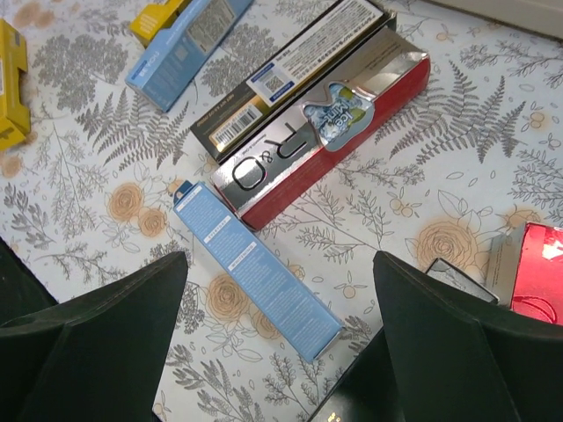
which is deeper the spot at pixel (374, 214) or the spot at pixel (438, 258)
Measured from the camera, the farther of the spot at pixel (374, 214) and the spot at pixel (438, 258) is the spot at pixel (374, 214).
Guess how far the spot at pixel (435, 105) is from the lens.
The photo places the spot at pixel (435, 105) at a depth of 28.4 centimeters.
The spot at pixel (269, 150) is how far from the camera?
The spot at pixel (269, 150) lies at roughly 26.5 centimeters from the camera.
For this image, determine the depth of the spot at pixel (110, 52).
Measured from the camera, the spot at pixel (110, 52) is 40.9 centimeters away.
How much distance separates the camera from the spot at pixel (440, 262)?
The camera sees the spot at pixel (440, 262) at a depth of 20.6 centimeters.
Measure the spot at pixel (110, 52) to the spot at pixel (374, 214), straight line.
The spot at pixel (110, 52) and the spot at pixel (374, 214) sit about 36.6 centimeters from each other.
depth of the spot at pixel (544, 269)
The depth of the spot at pixel (544, 269) is 19.0 centimeters.
